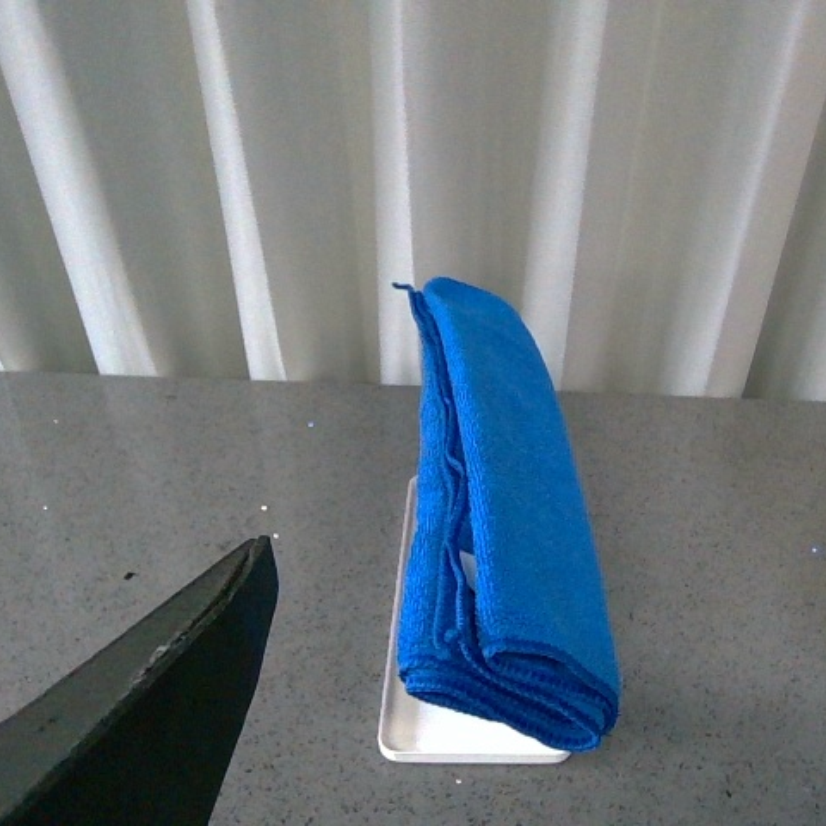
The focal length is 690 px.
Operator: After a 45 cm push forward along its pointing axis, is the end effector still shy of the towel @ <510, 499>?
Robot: No
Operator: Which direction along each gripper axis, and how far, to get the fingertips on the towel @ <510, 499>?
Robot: Right 0.4 cm, then down 12.8 cm, then forward 19.2 cm
